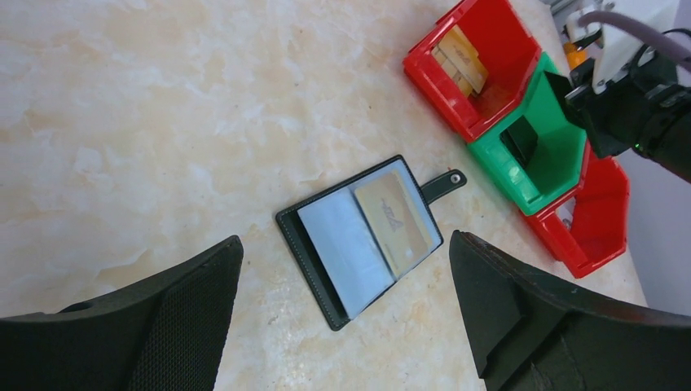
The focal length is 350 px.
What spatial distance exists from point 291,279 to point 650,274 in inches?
29.34

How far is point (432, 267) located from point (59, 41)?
1.132ft

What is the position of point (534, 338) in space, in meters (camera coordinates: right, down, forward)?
(0.044, 0.035, 0.084)

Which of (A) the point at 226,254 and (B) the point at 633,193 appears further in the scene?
(B) the point at 633,193

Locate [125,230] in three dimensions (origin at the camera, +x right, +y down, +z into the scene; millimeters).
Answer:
(-140, 21, 216)

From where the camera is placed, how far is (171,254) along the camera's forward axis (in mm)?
228

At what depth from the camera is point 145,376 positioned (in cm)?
7.6

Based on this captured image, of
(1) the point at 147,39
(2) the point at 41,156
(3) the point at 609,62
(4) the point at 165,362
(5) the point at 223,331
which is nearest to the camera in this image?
(4) the point at 165,362

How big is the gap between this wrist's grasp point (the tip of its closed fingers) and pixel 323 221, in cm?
13.8

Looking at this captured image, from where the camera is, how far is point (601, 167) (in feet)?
1.692

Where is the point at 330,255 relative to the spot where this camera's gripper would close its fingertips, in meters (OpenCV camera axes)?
(-0.017, 0.028, 0.131)

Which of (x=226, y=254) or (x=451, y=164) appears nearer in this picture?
(x=226, y=254)

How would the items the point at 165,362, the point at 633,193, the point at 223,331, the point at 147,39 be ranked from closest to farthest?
1. the point at 165,362
2. the point at 223,331
3. the point at 147,39
4. the point at 633,193

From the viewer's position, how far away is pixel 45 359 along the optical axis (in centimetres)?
5.2

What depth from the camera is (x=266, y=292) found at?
0.840 feet

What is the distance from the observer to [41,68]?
0.214m

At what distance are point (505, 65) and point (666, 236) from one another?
1.578 ft

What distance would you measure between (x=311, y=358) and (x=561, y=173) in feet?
1.203

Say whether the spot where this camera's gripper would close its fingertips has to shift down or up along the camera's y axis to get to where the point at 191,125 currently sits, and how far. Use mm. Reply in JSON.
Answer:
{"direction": "up", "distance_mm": 70}

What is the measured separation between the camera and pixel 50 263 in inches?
7.59

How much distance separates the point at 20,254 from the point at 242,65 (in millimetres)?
196

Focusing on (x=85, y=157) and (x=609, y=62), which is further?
(x=609, y=62)

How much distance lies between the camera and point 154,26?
0.260 metres

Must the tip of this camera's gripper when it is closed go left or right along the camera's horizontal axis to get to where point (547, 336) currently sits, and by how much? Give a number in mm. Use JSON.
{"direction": "right", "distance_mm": 44}

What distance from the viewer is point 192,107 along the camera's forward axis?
261 millimetres

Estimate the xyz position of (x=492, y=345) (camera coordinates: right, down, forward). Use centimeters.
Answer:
(4.3, 4.6, 10.7)

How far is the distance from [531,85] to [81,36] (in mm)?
429
